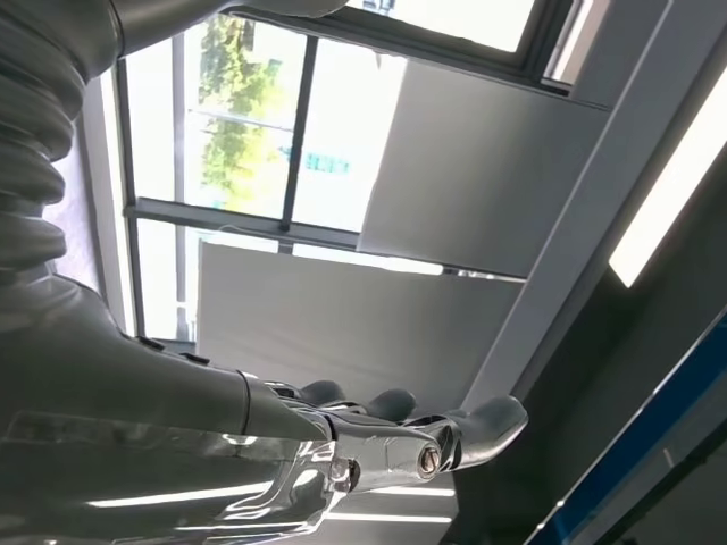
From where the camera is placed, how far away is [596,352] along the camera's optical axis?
221.7cm

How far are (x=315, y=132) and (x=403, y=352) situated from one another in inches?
44.49

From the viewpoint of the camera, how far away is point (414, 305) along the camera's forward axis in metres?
2.306

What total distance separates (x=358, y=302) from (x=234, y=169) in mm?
796

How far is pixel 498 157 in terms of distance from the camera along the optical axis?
6.616ft

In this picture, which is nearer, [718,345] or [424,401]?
[718,345]

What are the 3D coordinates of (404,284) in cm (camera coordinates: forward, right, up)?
(224.8, 19.5, -5.6)

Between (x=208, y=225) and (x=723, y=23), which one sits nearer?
(x=723, y=23)

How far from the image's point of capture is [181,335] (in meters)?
2.679

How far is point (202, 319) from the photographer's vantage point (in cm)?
226.9

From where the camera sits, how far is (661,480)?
143.6cm

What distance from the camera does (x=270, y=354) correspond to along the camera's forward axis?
2391 mm

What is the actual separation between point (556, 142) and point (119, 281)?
1.937 metres

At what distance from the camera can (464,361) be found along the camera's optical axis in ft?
8.174

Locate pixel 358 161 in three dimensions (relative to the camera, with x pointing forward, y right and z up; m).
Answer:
(2.111, -0.017, 0.474)

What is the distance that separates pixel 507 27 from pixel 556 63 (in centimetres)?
24.2

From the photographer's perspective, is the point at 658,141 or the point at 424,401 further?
the point at 424,401

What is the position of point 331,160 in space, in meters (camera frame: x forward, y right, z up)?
(2.105, -0.133, 0.476)

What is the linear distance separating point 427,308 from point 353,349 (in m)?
0.418

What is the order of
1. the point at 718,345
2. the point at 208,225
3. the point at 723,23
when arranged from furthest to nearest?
the point at 208,225 → the point at 723,23 → the point at 718,345

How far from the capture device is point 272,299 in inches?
88.17

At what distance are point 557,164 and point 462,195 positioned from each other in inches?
16.62

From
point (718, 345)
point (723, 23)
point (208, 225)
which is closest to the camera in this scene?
point (718, 345)
